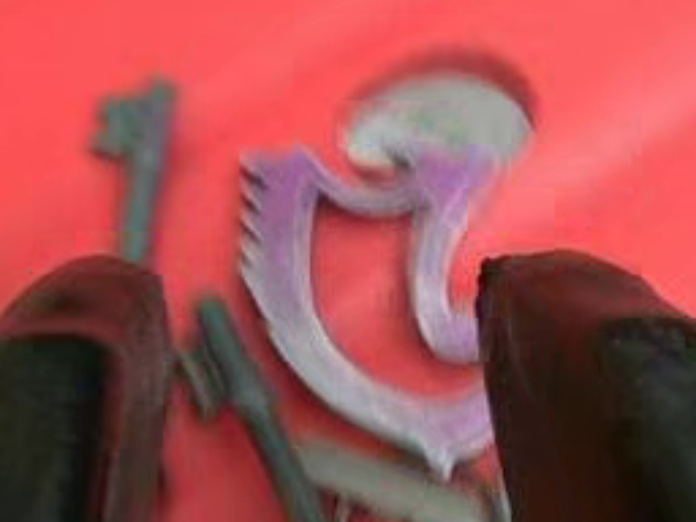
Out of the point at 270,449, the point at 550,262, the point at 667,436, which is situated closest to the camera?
the point at 667,436

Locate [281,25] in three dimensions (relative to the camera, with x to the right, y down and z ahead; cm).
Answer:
(-1.1, -3.9, 18.4)

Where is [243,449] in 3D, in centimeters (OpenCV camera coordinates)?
(-1.5, 2.6, 15.2)

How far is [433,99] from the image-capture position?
174 millimetres

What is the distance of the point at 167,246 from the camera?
0.549 feet

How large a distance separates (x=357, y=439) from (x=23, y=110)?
0.265 feet

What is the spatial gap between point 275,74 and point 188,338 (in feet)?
0.155

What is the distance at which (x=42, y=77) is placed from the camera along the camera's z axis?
0.607 feet

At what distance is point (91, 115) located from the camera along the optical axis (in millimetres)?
180

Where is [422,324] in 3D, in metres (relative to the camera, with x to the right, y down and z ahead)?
(0.010, 0.009, 0.159)

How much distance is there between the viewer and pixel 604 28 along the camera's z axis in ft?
0.578

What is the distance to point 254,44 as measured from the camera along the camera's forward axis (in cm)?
18.2

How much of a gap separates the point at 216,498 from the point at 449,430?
33 mm

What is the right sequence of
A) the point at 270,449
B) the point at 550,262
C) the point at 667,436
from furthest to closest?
the point at 270,449, the point at 550,262, the point at 667,436

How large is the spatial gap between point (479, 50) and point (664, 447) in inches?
4.78

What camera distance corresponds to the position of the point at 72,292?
0.267 feet

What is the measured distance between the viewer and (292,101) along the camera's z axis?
17.6 centimetres

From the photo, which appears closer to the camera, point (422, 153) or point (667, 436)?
point (667, 436)

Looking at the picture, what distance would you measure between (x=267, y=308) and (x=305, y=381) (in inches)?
0.51

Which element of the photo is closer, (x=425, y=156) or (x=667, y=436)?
(x=667, y=436)

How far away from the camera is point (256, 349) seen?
161mm

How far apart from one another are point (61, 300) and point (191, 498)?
0.075m
